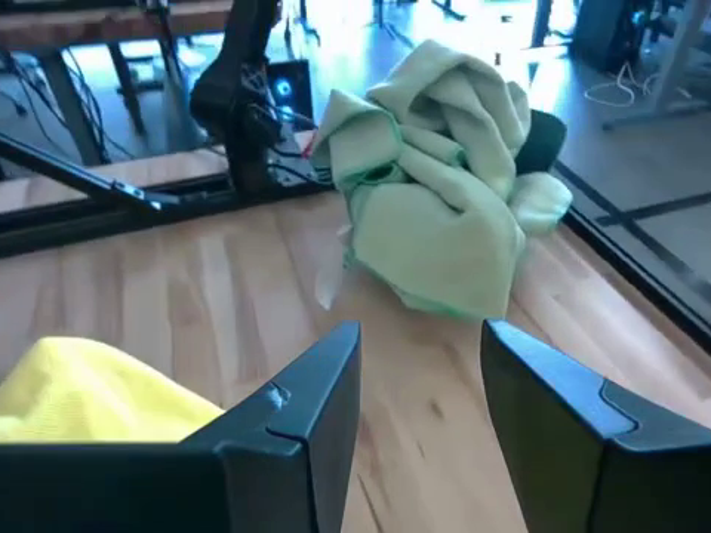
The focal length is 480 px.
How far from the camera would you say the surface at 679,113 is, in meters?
2.883 meters.

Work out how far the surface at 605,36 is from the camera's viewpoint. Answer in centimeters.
336.7 centimeters.

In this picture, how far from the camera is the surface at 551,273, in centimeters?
54.7 centimeters.

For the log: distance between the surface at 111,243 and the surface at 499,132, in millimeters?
497 millimeters.

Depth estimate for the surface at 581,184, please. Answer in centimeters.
230.9 centimeters.

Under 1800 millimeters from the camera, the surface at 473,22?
No.

